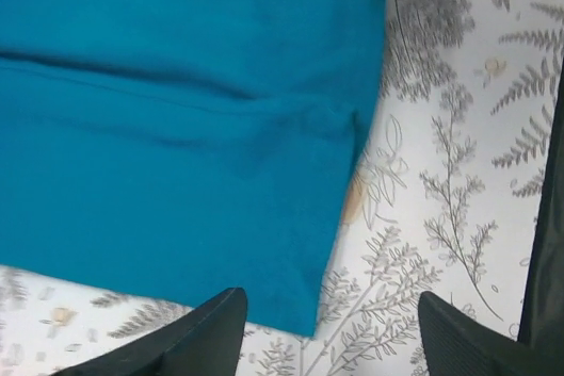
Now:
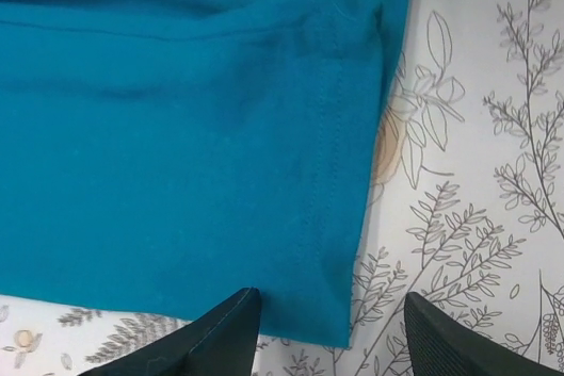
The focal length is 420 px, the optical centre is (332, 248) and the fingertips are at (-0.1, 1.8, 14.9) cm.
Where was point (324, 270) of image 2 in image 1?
[301, 280]
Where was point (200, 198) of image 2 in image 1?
[219, 220]
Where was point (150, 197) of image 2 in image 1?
[181, 216]
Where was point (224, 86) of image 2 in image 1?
[247, 146]
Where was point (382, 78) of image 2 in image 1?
[353, 154]
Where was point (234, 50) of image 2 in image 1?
[257, 124]
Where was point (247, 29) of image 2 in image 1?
[268, 112]
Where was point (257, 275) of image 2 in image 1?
[253, 277]
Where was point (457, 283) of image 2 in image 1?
[394, 297]
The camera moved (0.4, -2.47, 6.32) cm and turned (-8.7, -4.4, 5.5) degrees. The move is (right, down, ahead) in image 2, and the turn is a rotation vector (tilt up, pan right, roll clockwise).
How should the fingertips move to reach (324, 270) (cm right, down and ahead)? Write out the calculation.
Same point in image 1: (301, 280)
Lens distortion: small
With the camera's turn undone = (301, 280) rotated by (8.7, 4.4, -5.5) degrees = (333, 217)
Disparity in y = 217 - 270 = -53 px
Pixels from centre = 217 - 248 = -31 px
Depth = (focal length * move down - pixels from centre * move ahead) / disparity = (420 * (-2.47) - (-31) * 6.32) / (-53) = (-1037.4 - (-195.92)) / (-53) = -841.48 / (-53) = 15.9 cm
Right of the camera = (x - centre x) * depth / focal length = (324 - 332) * 15.9 / 420 = -0.3 cm
Down from the camera = (y - centre y) * depth / focal length = (270 - 248) * 15.9 / 420 = 0.8 cm
From the fingertips = (right, down, depth) - fingertips = (-0.3, 0.8, 15.9) - (-0.1, 1.8, 14.9) = (-0.2, -1.0, 1.0) cm
Is that point where the fingertips would close? maybe
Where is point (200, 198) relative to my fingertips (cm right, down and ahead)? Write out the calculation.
Same point in image 1: (219, 220)
Lens distortion: small
With the camera's turn undone = (219, 220) rotated by (8.7, 4.4, -5.5) degrees = (246, 166)
Disparity in x = 246 - 200 = 46 px
Pixels from centre = 246 - 332 = -86 px
Depth = (focal length * move right - pixels from centre * move ahead) / disparity = (420 * 0.4 - (-86) * 6.32) / 46 = (168 - (-543.52)) / 46 = 711.52 / 46 = 15.5 cm
Right of the camera = (x - centre x) * depth / focal length = (200 - 332) * 15.5 / 420 = -4.9 cm
Down from the camera = (y - centre y) * depth / focal length = (198 - 248) * 15.5 / 420 = -1.8 cm
From the fingertips = (right, down, depth) - fingertips = (-4.9, -1.8, 15.5) - (-0.1, 1.8, 14.9) = (-4.8, -3.6, 0.6) cm
Is that point where the fingertips would close? no
